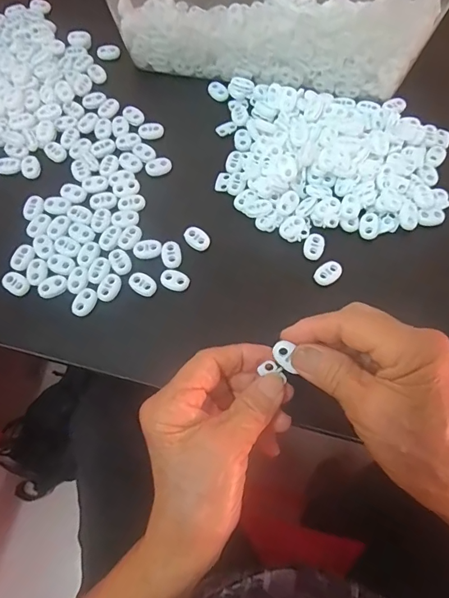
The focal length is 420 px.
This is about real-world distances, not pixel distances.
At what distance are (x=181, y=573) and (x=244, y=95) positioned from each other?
0.376 metres

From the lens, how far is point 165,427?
221mm

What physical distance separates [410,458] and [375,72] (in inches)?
12.67

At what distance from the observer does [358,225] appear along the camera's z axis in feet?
1.115

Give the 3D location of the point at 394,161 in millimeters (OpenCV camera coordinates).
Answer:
(143, -116, 354)

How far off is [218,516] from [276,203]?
0.233 meters

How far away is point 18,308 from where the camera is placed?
0.744 m

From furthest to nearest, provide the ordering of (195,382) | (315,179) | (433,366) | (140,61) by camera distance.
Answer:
(140,61)
(315,179)
(195,382)
(433,366)

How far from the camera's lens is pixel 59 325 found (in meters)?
0.807

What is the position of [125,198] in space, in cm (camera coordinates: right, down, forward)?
(-8.3, -8.4, 35.2)

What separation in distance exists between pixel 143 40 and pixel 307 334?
311mm

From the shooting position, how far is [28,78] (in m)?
0.393

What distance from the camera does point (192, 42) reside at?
0.372 m

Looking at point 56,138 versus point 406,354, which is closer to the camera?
point 406,354

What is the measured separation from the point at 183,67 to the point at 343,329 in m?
0.309

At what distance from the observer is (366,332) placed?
0.218 m

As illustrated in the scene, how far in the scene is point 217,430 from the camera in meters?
0.224

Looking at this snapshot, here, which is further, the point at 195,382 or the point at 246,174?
the point at 246,174

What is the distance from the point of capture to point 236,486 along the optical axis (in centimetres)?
21.7

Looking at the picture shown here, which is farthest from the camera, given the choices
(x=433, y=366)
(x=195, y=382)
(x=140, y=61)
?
(x=140, y=61)

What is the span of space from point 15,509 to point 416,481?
1041mm

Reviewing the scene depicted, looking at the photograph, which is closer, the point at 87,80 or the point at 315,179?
the point at 315,179

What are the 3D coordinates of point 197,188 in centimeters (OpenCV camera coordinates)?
(-2.3, -9.4, 35.8)
